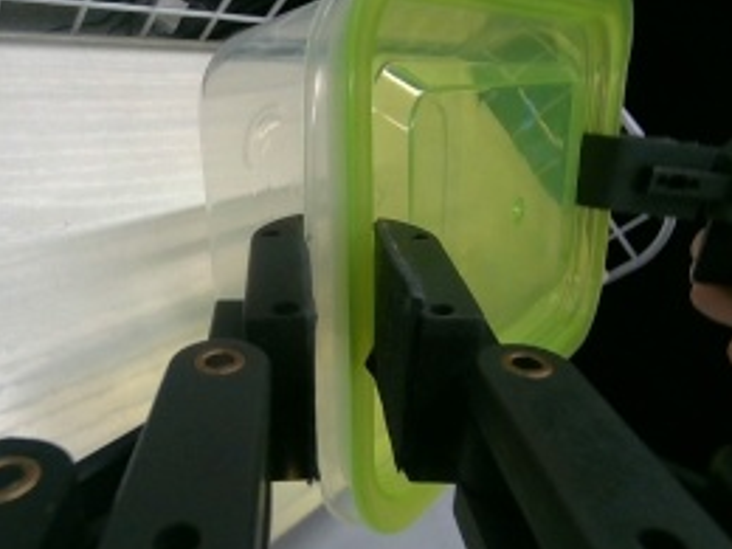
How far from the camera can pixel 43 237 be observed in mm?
344

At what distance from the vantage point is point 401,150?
0.605 ft

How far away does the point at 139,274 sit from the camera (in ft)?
1.240

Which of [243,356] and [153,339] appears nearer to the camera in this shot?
[243,356]

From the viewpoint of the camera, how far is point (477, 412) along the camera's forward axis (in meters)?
0.078

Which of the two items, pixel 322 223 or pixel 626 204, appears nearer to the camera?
pixel 322 223

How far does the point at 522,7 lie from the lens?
7.43 inches

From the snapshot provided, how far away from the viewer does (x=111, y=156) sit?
40.0cm

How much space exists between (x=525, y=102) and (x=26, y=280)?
277 mm

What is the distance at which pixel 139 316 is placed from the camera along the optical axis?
0.363 metres

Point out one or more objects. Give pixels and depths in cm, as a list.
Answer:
- container (463, 133): 19.6 cm

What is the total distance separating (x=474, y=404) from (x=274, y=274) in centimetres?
3.6

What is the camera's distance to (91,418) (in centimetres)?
31.3

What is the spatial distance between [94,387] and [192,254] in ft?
0.403

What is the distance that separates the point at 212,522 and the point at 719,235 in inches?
9.69

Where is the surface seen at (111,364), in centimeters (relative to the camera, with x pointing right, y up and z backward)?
(-14.6, -5.2, -33.5)

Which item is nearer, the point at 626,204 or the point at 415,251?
the point at 415,251

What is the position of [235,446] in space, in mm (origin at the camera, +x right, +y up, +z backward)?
(-13, -18, -61)
